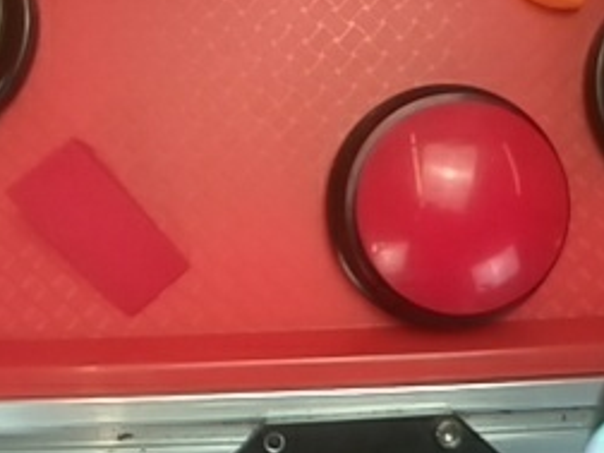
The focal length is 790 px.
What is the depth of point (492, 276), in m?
0.266
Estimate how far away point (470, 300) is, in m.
0.267
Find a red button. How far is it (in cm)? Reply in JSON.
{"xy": [451, 202], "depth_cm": 26.3}
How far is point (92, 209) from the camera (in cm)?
27.7
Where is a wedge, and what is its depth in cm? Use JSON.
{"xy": [99, 221], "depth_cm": 27.8}
